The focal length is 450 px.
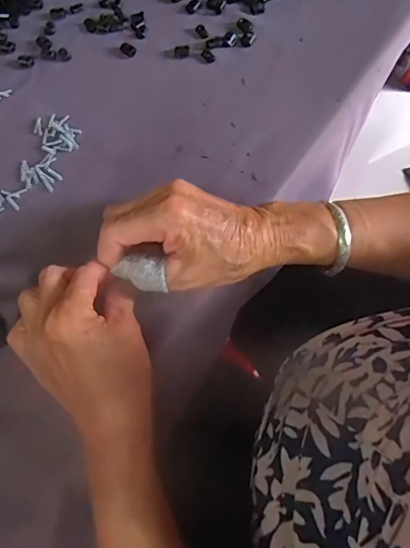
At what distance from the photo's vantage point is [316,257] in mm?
328

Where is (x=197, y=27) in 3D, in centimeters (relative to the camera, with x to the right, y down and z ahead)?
(-0.8, -25.5, 43.6)

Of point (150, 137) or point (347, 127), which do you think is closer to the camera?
point (150, 137)

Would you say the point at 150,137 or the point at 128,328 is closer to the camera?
the point at 128,328

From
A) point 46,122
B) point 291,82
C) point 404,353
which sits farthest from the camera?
point 291,82

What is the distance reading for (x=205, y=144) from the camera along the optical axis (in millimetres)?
398

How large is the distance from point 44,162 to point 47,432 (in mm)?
215

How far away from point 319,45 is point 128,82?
20.3cm

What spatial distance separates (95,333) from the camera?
28.5cm

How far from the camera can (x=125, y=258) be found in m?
0.320

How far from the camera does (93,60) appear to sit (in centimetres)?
41.3

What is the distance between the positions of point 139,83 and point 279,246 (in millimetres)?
216

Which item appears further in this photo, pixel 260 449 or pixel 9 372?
pixel 260 449

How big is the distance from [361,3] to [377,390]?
0.399 meters

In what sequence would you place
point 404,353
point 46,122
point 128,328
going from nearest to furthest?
point 128,328, point 404,353, point 46,122

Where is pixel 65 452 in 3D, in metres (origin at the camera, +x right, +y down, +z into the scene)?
(-0.096, 0.115, 0.316)

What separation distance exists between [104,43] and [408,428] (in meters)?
0.407

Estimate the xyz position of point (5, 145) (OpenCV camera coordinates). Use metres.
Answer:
(-0.181, -0.117, 0.380)

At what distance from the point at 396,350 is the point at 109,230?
0.745ft

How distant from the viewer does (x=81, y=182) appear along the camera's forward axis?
0.377 metres

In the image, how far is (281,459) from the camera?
0.358m

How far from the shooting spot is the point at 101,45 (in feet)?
1.383

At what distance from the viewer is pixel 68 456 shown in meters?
0.315
